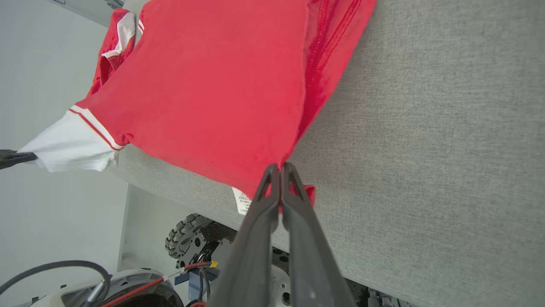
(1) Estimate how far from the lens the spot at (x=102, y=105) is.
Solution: About 28.9 cm
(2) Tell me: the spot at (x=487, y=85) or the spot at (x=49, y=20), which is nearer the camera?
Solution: The spot at (x=487, y=85)
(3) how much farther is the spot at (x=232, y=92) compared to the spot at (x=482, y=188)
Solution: About 8.7 cm
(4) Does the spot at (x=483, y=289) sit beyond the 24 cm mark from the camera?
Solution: No
